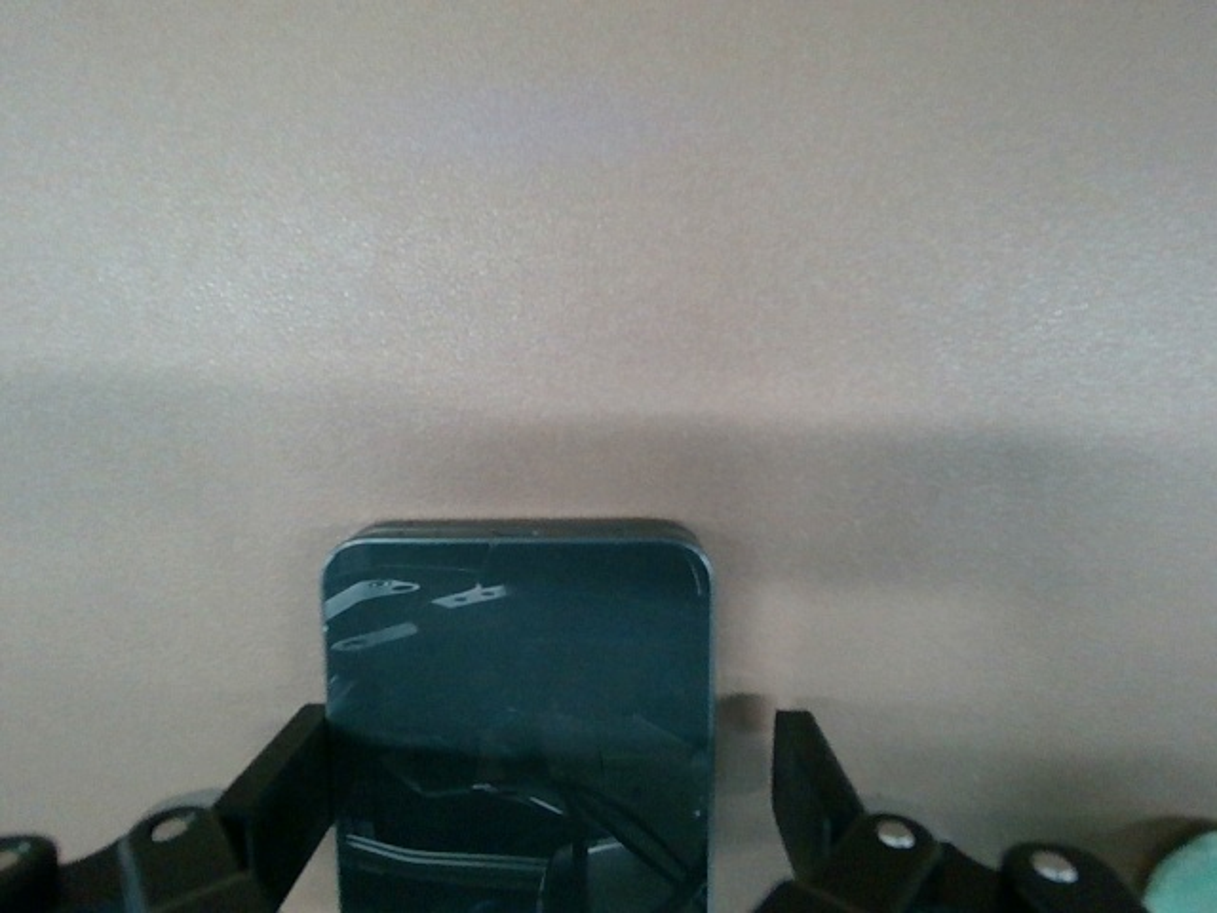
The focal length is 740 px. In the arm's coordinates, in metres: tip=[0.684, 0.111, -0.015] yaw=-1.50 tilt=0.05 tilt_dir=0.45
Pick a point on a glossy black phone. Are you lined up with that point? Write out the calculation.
Glossy black phone: pixel (520, 649)
Where the gripper would land: (564, 727)
Offset right in the image ~ -0.006 m
Offset up in the image ~ 0.027 m
Image right, in the arm's axes = (cos(yaw), sin(yaw)) = (cos(-1.50), sin(-1.50)) = (0.071, -0.997)
Image up, in the arm's axes = (-sin(yaw), cos(yaw)) = (0.997, 0.071)
Move = offset right * image right + offset up * image up = -0.006 * (0.071, -0.997) + 0.027 * (0.997, 0.071) = (0.026, 0.008) m
New position = tip + move = (0.684, 0.111) + (0.026, 0.008) = (0.710, 0.119) m
Distance to move = sqrt(0.026**2 + 0.008**2) = 0.027 m
Lined up (within 0.02 m)? 0.027 >= 0.02, so no
